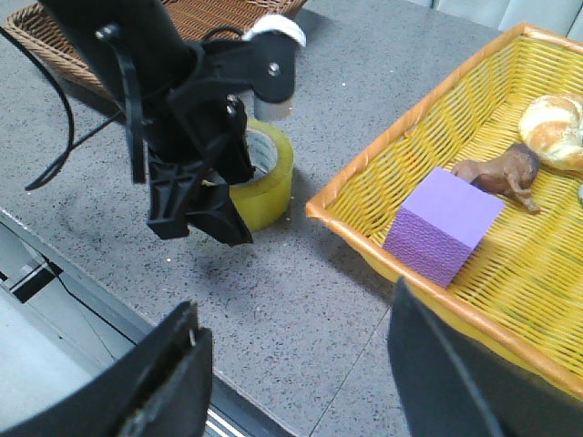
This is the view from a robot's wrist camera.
A gripper heading camera-left to come level with the purple block seen at column 444, row 226 halts here. Which error is this, stopped short or overshot?
Overshot.
Reading across the image the way English is read, which one comes earlier, the tape or the toy horse?
The tape.
In a mirror-image copy of the picture, is the tape farther right than the toy horse?
Yes.
